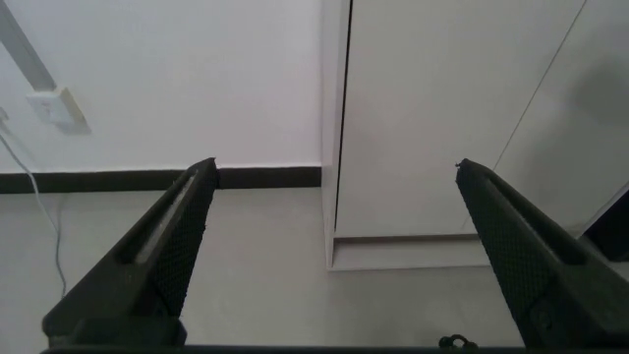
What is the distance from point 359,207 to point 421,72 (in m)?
0.208

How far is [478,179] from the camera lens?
116mm

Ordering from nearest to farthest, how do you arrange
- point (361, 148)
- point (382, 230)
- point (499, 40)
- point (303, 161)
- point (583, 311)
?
point (583, 311) < point (499, 40) < point (361, 148) < point (382, 230) < point (303, 161)

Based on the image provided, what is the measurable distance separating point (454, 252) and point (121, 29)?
2.267 feet

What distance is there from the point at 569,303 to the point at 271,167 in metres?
0.638

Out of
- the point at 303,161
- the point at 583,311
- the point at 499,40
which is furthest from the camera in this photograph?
the point at 303,161

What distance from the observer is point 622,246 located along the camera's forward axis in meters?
0.589

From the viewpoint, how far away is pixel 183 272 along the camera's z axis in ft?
0.312

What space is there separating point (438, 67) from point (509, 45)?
0.066m

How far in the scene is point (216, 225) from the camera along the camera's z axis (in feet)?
2.184

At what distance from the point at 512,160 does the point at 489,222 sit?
0.355 meters

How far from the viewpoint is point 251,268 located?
0.605 metres

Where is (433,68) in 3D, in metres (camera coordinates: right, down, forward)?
(0.119, -0.111, 0.312)

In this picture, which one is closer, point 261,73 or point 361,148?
point 361,148

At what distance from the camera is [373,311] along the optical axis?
0.556 meters

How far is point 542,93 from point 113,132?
69.0 cm

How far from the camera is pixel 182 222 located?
9.5 centimetres

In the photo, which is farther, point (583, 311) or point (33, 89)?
point (33, 89)

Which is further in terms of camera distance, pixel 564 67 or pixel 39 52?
pixel 39 52

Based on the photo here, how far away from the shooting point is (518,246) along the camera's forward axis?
3.59 inches

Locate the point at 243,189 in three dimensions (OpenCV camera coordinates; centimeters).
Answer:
(-15.6, 1.6, 72.8)

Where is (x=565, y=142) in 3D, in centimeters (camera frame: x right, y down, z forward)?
(31.0, -4.9, 38.6)

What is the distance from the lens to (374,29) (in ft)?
0.933
